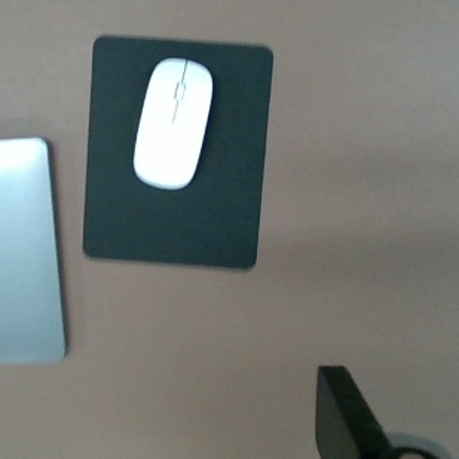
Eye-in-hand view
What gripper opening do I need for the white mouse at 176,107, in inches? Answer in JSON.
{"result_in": 2.2}

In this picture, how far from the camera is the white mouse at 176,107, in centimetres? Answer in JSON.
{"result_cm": 50.7}

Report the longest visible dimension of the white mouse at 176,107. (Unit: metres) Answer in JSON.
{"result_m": 0.117}

